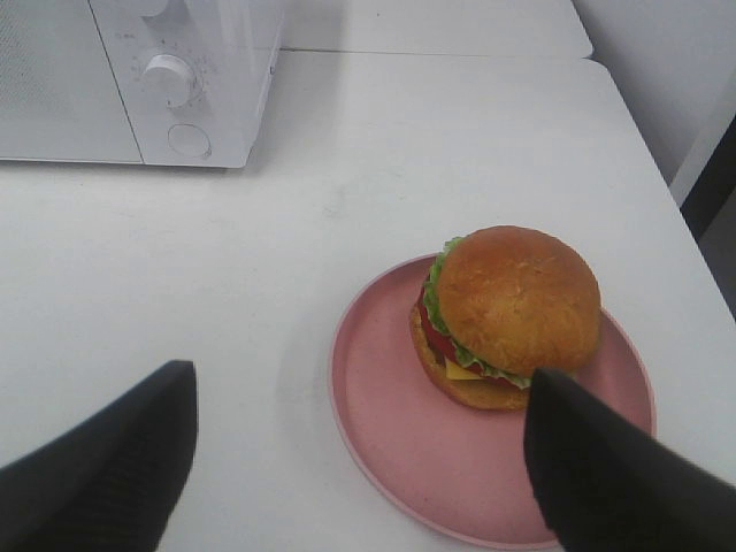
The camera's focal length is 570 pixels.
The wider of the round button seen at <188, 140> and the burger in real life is the burger.
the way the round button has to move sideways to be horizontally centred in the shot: right.
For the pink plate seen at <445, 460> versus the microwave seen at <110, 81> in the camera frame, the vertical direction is down.
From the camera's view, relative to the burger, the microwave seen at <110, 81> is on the left.
